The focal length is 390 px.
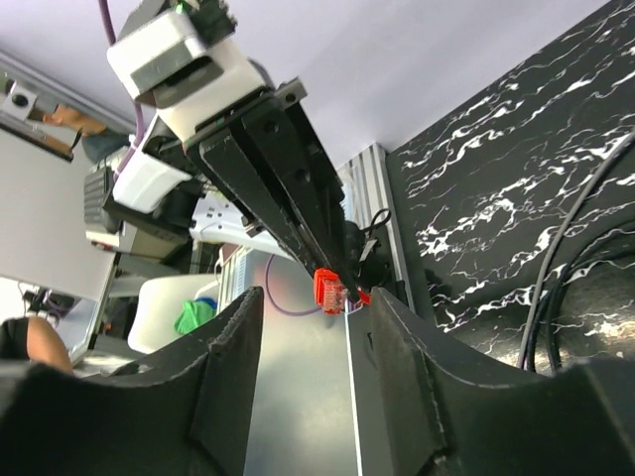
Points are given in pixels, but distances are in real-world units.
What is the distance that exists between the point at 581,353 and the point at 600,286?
80mm

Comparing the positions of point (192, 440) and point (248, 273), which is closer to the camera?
point (192, 440)

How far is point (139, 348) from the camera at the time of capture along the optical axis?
1.468 m

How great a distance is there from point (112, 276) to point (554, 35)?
7.603ft

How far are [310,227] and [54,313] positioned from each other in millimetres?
2842

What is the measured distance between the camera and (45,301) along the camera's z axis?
7.847 ft

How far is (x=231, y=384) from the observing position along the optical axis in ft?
0.309

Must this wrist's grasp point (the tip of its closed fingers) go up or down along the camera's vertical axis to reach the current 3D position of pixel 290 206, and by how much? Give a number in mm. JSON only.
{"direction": "up", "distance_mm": 41}

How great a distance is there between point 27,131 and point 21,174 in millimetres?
1619

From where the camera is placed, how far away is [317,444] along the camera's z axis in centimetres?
64.0

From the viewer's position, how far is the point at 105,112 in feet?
2.382

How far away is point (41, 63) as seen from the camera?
2.149ft

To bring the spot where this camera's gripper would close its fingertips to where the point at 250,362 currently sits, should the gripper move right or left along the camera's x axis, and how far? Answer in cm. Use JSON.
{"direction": "left", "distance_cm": 2.0}

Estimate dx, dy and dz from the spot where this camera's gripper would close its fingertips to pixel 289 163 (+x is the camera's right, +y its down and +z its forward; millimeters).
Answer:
(-16, -64, 70)

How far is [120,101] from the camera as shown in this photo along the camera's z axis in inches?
28.34

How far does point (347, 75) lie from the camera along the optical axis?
2.338ft

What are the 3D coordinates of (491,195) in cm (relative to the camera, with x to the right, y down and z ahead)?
(25.7, -7.0, 58.5)

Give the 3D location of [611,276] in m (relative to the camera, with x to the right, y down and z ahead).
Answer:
(0.327, 0.038, 0.432)

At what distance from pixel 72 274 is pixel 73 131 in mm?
1529

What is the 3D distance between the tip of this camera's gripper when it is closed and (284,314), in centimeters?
71.4

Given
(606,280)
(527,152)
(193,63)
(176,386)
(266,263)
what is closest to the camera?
(176,386)

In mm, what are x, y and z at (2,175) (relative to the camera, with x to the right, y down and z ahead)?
(-1540, -325, 1855)

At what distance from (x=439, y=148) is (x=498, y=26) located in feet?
0.709

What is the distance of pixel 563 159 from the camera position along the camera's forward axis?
0.525m

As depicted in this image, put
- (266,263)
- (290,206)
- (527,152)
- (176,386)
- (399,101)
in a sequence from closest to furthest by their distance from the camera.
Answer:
(176,386), (290,206), (527,152), (399,101), (266,263)

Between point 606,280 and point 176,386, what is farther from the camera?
point 606,280

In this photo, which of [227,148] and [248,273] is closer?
[227,148]
